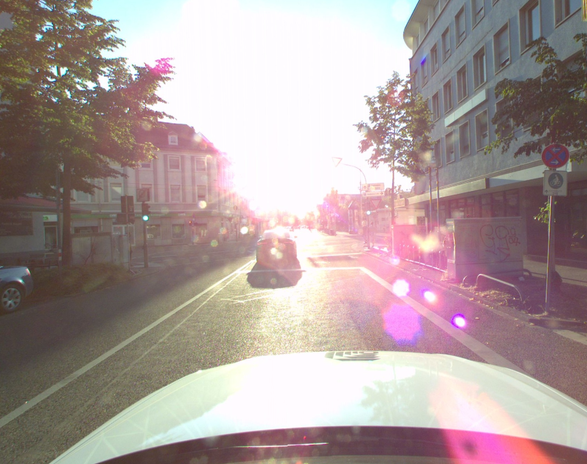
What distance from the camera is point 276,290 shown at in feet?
27.9

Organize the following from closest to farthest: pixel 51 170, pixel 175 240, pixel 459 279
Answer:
1. pixel 459 279
2. pixel 51 170
3. pixel 175 240

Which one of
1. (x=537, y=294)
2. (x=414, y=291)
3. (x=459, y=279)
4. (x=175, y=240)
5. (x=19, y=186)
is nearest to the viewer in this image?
(x=537, y=294)

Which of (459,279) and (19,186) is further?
(19,186)

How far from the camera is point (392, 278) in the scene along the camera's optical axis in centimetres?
943

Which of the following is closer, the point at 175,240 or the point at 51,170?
the point at 51,170

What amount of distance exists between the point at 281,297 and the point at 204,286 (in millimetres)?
3104

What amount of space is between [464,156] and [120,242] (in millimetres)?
16609

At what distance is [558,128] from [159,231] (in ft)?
135

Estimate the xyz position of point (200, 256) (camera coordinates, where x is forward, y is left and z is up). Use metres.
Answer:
(22.29, 5.68, -1.49)

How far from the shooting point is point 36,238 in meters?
15.5

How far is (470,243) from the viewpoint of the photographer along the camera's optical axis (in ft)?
27.0

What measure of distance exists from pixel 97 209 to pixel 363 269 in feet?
118

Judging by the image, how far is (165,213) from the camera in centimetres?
4094

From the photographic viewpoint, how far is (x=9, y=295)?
8188 mm

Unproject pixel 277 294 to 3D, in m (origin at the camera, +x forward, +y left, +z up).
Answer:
(7.85, 0.31, -1.42)

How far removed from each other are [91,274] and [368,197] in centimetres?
1566

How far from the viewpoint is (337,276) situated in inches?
403

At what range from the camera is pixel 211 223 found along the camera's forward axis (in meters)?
43.2

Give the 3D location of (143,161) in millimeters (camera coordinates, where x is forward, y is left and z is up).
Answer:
(10944, 4438, 2128)

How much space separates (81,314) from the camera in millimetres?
7399

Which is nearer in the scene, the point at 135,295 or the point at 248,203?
the point at 135,295

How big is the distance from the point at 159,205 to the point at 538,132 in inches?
1600
